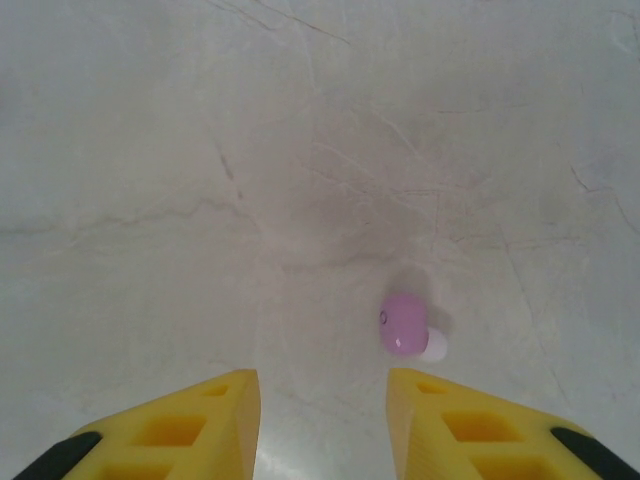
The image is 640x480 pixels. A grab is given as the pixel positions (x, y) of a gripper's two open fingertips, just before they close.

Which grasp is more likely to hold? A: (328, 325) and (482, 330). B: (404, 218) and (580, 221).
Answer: A

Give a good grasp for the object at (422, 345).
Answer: [[350, 326], [457, 317]]

